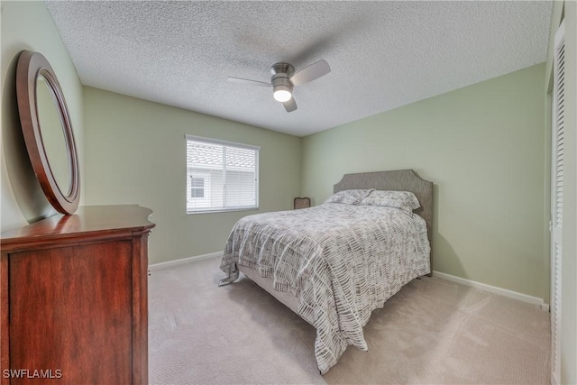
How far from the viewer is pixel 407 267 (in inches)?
88.1

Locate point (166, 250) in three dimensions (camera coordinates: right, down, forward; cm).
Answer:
(-180, 85, 313)

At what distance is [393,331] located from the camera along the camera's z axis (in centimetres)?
173

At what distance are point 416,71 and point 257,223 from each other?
232cm

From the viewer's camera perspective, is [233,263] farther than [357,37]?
Yes

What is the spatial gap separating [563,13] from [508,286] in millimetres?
2445

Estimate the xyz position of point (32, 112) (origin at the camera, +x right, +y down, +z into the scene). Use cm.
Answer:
(-124, -39, 103)

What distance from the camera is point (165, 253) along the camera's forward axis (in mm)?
3125

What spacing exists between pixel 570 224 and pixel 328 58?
6.50 feet

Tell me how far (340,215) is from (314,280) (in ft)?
3.85

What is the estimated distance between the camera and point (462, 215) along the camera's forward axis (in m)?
2.61

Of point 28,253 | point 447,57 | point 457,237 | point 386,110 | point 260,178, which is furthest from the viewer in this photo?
point 260,178

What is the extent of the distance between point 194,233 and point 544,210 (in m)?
4.23

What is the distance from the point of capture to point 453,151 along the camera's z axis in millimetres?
2660

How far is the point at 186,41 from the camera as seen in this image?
1802mm

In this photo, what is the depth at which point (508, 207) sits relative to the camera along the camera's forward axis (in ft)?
7.52

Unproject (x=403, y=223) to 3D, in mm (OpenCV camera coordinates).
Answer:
(1276, 340, 2363)

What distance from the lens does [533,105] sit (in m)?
2.14

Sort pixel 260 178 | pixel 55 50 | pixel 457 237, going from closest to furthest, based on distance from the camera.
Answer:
pixel 55 50 → pixel 457 237 → pixel 260 178

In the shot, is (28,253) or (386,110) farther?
(386,110)

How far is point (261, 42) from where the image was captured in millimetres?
1806

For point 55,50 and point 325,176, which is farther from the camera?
point 325,176

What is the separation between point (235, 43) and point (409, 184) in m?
2.70
